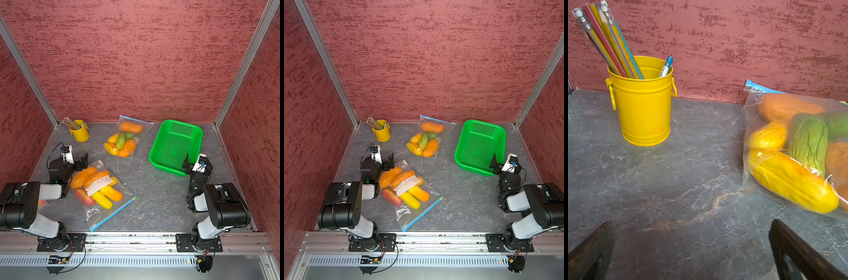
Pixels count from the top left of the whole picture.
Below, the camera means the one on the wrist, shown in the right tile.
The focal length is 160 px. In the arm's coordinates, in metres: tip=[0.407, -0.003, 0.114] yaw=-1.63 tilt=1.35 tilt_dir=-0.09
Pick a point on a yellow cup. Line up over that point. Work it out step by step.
Yellow cup: pixel (644, 103)
Going straight down, the gripper lands at: (679, 274)
Error right in the picture ~ -0.066 m
Error up in the picture ~ 0.165 m
Picture right, in the arm's axes = (cos(yaw), sin(yaw)) = (cos(-1.63), sin(-1.63)) = (-0.059, -0.998)
Picture up, in the arm's axes = (-sin(yaw), cos(yaw)) = (0.998, -0.059)
Move = error right * picture right + error up * picture up = -0.066 * (-0.059, -0.998) + 0.165 * (0.998, -0.059) = (0.169, 0.056) m
Goal = tip + move = (0.407, -0.003) + (0.169, 0.056) = (0.576, 0.053) m
Distance to move = sqrt(0.169**2 + 0.056**2) = 0.178 m
Already lined up (within 0.02 m)? 0.178 >= 0.02, so no
